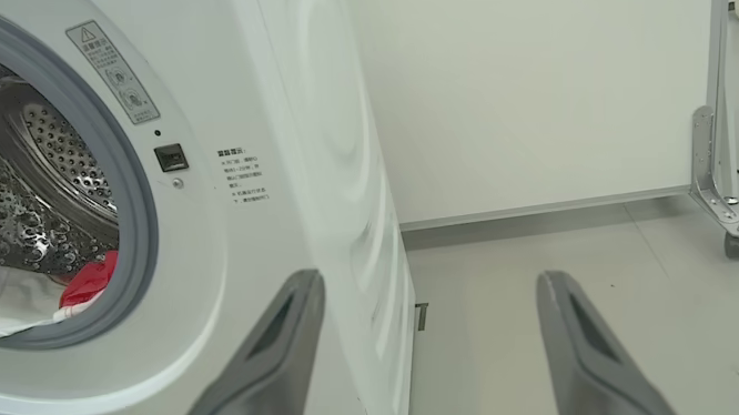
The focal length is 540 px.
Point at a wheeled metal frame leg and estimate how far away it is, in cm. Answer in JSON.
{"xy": [737, 228], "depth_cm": 93.4}
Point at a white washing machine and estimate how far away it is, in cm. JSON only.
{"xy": [27, 17], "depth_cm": 36.7}
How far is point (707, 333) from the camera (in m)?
0.809
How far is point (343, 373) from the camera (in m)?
0.529
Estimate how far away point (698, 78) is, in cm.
91.5
